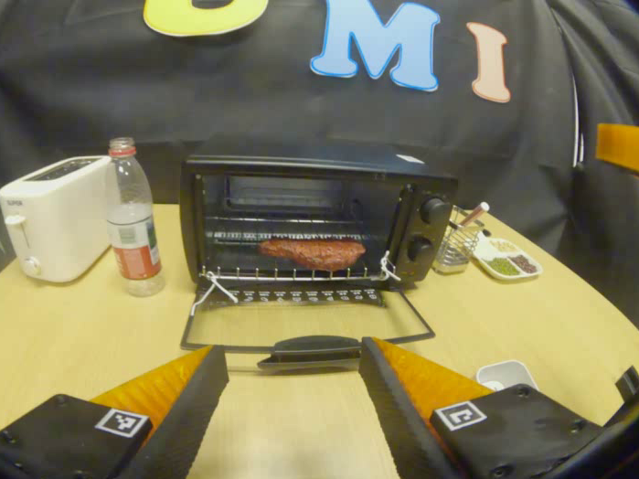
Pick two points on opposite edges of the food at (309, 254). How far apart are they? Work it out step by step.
Actual span ≈ 13.8 cm
Edge pixels: (261, 253), (360, 256)
Span in pixels = sqrt((360 - 261)^2 + (256 - 253)^2) = 99 px
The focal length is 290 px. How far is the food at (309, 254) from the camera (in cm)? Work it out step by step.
Depth = focal length * actual span / span in pixels = 290 * 13.8 / 99 = 40.4 cm
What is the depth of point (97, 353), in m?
0.266
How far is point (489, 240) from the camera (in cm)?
54.0
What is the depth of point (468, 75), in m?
0.632
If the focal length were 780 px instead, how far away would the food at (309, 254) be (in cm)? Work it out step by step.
Depth = focal length * actual span / span in pixels = 780 * 13.8 / 99 = 108.7 cm
